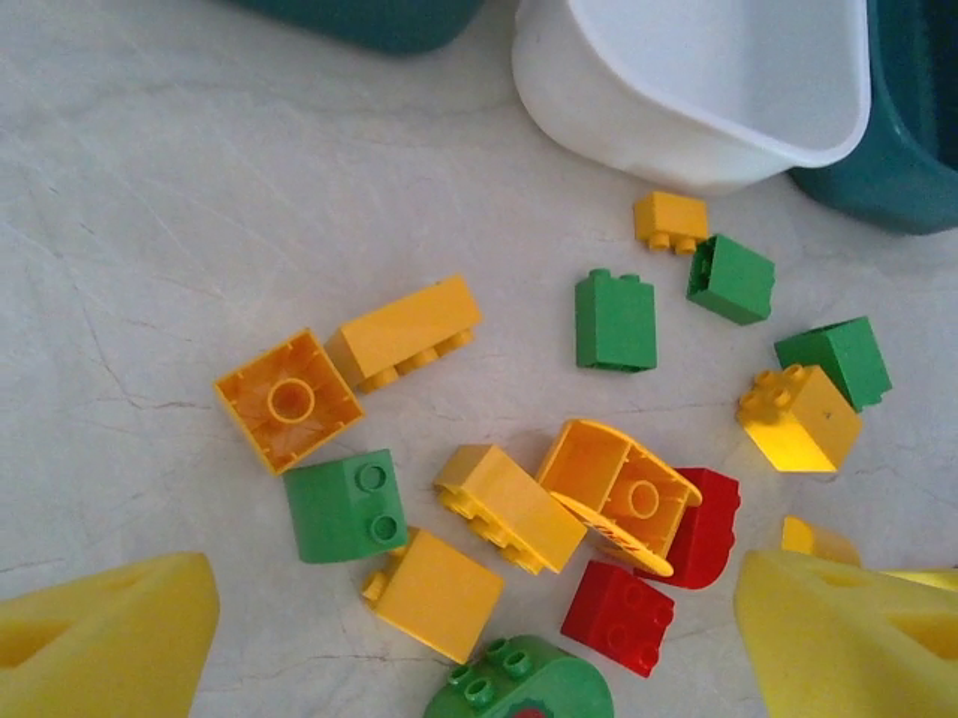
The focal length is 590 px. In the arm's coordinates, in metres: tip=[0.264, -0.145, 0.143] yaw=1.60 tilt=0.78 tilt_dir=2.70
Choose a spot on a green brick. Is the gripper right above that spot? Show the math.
Green brick: pixel (345, 501)
Spot straight below the gripper: (341, 541)
Error right in the image ≈ 0.000 m
Error up in the image ≈ 0.011 m
Image right, in the arm's axes = (cos(yaw), sin(yaw)) = (cos(1.60), sin(1.60)) = (-0.029, 1.000)
Image up, in the arm's axes = (-sin(yaw), cos(yaw)) = (-1.000, -0.029)
Move = error right × image right + error up × image up = 0.000 × (-0.029, 1.000) + 0.011 × (-1.000, -0.029) = (-0.011, 0.000) m
New position = tip + move = (0.264, -0.145) + (-0.011, 0.000) = (0.253, -0.145) m
Distance to move = √((-0.011)² + 0.000²) = 0.011 m
Lined up (within 0.02 m)? 0.011 < 0.02, so yes
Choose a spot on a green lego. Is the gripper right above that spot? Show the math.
Green lego: pixel (614, 307)
Spot straight below the gripper: (341, 541)
Error right in the image ≈ 0.114 m
Error up in the image ≈ 0.092 m
Image right, in the arm's axes = (cos(yaw), sin(yaw)) = (cos(1.60), sin(1.60)) = (-0.029, 1.000)
Image up, in the arm's axes = (-sin(yaw), cos(yaw)) = (-1.000, -0.029)
Move = error right × image right + error up × image up = 0.114 × (-0.029, 1.000) + 0.092 × (-1.000, -0.029) = (-0.095, 0.111) m
New position = tip + move = (0.264, -0.145) + (-0.095, 0.111) = (0.169, -0.034) m
Distance to move = √((-0.095)² + 0.111²) = 0.146 m
Lined up (within 0.02 m)? 0.146 ≥ 0.02, so no
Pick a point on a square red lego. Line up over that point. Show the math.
Square red lego: pixel (617, 617)
Spot straight below the gripper: (341, 541)
Error right in the image ≈ 0.106 m
Error up in the image ≈ -0.032 m
Image right, in the arm's axes = (cos(yaw), sin(yaw)) = (cos(1.60), sin(1.60)) = (-0.029, 1.000)
Image up, in the arm's axes = (-sin(yaw), cos(yaw)) = (-1.000, -0.029)
Move = error right × image right + error up × image up = 0.106 × (-0.029, 1.000) + (-0.032) × (-1.000, -0.029) = (0.029, 0.107) m
New position = tip + move = (0.264, -0.145) + (0.029, 0.107) = (0.293, -0.038) m
Distance to move = √(0.029² + 0.107²) = 0.111 m
Lined up to begin with (within 0.02 m)? 0.111 ≥ 0.02, so no
